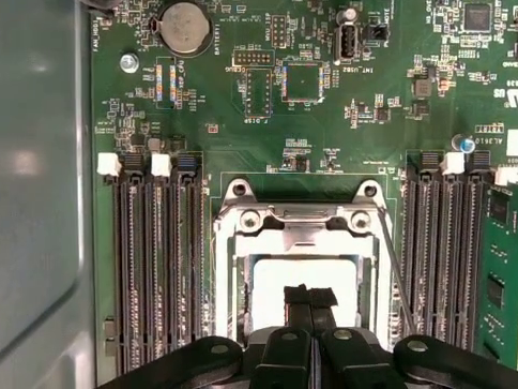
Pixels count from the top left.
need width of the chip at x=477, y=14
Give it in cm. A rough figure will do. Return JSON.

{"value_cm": 1}

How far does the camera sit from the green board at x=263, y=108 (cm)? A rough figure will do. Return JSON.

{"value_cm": 18}

